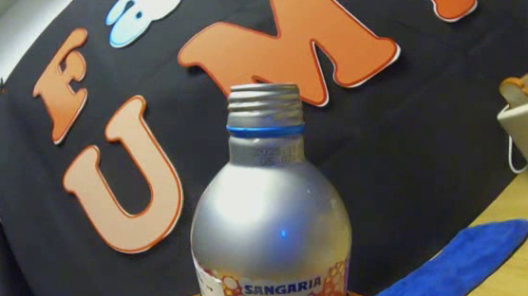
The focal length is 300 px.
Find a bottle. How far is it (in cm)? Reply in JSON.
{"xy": [271, 236], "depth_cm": 9.1}
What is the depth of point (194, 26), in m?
0.591
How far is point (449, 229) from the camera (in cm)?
49.0
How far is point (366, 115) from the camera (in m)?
0.504
